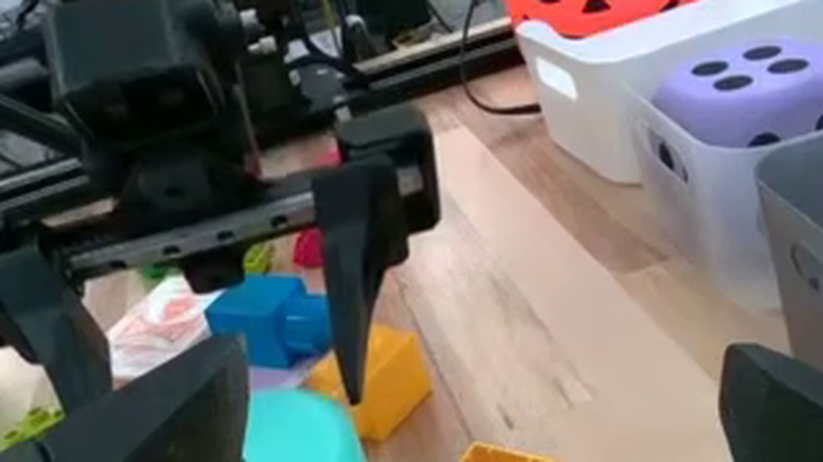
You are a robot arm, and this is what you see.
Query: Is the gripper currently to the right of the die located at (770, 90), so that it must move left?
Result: nope
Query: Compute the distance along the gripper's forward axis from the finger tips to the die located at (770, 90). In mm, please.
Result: 266 mm
